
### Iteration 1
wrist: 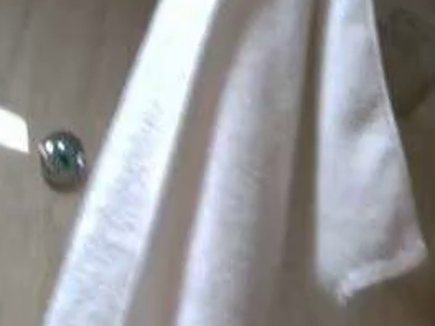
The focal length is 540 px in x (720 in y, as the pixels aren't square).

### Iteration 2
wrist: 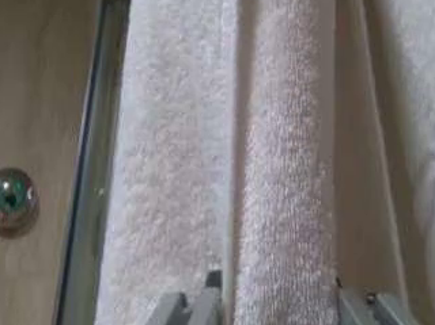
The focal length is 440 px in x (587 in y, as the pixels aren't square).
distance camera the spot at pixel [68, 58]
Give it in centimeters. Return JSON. {"value_cm": 97.2}
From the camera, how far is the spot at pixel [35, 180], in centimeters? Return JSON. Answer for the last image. {"value_cm": 86.9}
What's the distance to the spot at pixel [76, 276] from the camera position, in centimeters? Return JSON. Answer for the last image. {"value_cm": 42.9}
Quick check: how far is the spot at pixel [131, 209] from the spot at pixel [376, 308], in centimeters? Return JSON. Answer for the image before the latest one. {"value_cm": 100.6}
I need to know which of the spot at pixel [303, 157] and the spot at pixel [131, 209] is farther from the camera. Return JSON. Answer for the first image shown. {"value": "spot at pixel [303, 157]"}
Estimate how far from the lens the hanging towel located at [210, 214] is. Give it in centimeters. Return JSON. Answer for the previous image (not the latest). {"value_cm": 47.1}
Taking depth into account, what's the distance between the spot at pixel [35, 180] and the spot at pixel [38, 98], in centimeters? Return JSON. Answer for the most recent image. {"value_cm": 13.8}
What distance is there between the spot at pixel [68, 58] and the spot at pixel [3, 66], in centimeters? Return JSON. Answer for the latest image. {"value_cm": 12.5}
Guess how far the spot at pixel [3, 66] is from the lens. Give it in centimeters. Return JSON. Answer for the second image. {"value_cm": 92.9}
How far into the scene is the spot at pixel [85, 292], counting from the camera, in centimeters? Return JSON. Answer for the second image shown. {"value_cm": 41.8}
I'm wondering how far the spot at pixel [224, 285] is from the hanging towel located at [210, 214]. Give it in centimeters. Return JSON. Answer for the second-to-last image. {"value_cm": 4.8}
